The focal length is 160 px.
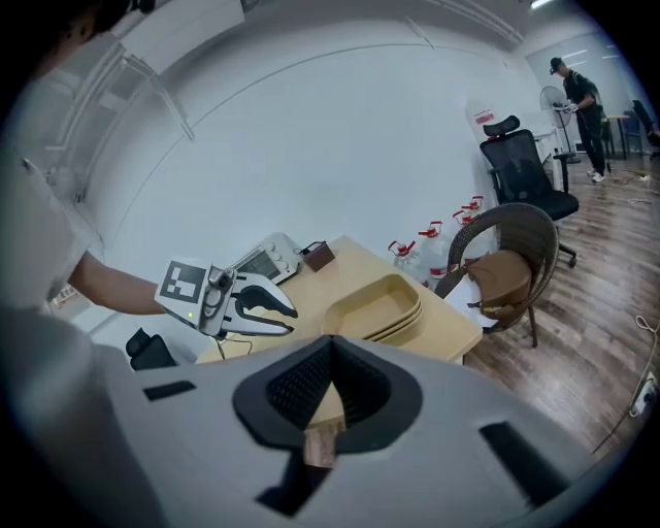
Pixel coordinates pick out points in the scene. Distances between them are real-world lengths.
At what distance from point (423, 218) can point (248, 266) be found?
1.281 metres

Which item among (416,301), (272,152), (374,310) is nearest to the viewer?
(416,301)

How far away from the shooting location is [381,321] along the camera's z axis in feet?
0.898

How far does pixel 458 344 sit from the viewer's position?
6.49 inches

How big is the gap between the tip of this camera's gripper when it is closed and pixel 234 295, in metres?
0.176

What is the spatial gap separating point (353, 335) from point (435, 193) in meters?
1.310

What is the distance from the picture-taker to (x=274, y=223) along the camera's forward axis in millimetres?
1017

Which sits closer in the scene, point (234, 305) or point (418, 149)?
point (234, 305)

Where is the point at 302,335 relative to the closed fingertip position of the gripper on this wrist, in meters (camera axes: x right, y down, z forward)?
(-0.068, 0.146, 0.274)

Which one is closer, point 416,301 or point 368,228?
point 416,301

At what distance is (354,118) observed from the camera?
2.900 feet

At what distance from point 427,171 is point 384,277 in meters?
1.217

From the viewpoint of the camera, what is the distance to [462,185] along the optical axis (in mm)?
1061

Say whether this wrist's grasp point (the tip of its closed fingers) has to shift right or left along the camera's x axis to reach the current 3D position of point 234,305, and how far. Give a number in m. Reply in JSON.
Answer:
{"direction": "left", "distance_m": 0.133}

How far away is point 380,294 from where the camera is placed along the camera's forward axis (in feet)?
1.030

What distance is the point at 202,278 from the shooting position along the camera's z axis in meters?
0.175

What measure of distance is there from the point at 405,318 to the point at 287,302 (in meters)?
0.179

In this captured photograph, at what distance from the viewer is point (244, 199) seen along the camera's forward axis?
956mm

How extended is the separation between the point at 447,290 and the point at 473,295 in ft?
0.441

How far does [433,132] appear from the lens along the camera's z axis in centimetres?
94.1

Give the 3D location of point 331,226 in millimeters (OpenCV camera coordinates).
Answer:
(2, -229, 1059)

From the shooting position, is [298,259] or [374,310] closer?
[374,310]

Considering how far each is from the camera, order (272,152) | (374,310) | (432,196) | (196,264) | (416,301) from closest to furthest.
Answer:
(196,264) < (416,301) < (374,310) < (272,152) < (432,196)

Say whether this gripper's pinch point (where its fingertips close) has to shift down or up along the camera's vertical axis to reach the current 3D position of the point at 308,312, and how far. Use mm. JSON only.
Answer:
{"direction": "down", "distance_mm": 111}

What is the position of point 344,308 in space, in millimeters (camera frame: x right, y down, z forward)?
(29, 105, 322)

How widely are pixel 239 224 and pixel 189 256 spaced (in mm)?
543

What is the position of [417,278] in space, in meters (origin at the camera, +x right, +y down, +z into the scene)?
(0.597, 0.135, 1.001)
